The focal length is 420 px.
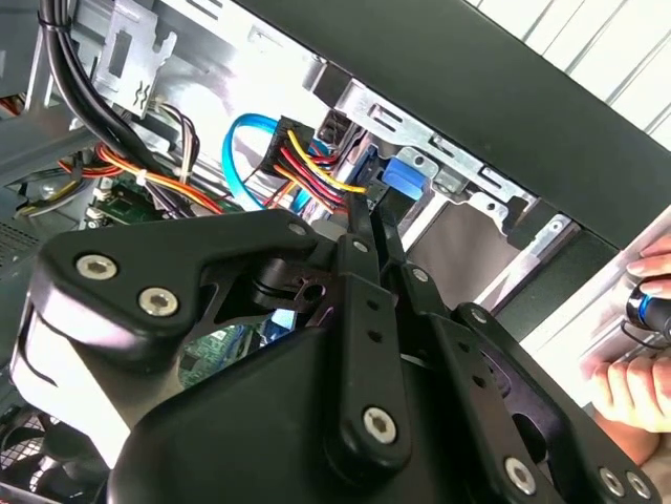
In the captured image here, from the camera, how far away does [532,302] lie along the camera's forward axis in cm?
17.1

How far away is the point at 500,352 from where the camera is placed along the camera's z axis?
0.11 metres

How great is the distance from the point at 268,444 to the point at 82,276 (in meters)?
0.04

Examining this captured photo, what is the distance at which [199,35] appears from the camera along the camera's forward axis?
0.944ft

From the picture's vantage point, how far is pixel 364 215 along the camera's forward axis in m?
0.15

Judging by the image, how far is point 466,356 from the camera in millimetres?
92

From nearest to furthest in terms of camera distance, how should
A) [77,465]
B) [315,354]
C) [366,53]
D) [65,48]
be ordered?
[315,354] → [366,53] → [65,48] → [77,465]

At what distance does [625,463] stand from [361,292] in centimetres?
6.5

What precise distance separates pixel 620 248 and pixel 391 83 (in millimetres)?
106

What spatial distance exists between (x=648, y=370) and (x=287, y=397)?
1.363 feet

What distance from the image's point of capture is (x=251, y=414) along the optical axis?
0.06 metres

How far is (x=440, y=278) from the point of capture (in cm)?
27.9

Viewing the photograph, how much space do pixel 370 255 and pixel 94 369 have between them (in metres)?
0.08

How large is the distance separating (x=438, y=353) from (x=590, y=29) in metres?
0.29

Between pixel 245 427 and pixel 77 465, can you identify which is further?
pixel 77 465

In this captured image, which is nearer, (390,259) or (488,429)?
(488,429)

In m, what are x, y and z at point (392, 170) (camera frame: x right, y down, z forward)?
(0.023, -0.031, 0.162)

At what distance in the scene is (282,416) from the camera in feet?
0.22

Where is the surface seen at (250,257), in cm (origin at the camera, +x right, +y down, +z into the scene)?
(-2.0, 0.2, 9.8)

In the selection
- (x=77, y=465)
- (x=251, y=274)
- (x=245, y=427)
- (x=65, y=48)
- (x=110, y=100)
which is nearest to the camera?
(x=245, y=427)

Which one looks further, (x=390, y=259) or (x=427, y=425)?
(x=390, y=259)

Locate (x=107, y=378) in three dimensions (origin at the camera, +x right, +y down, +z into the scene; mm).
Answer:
(-37, 21, 66)

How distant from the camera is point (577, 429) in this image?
0.09 metres
